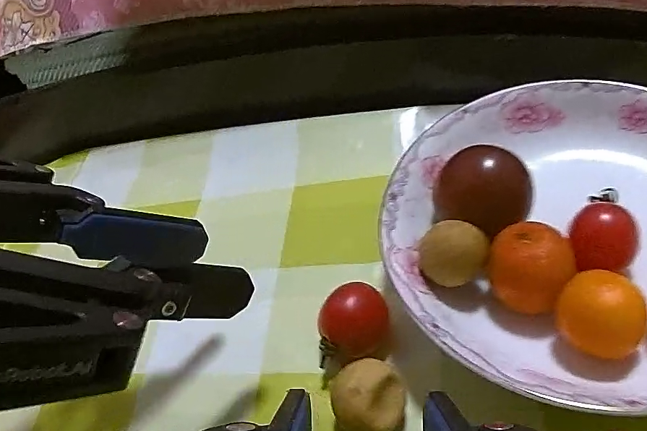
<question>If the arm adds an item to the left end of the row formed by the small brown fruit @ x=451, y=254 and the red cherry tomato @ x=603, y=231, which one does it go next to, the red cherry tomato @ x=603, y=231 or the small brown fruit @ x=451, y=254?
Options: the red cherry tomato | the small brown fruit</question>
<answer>the small brown fruit</answer>
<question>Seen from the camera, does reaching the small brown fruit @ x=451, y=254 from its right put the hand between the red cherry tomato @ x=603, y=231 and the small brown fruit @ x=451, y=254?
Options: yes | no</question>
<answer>yes</answer>
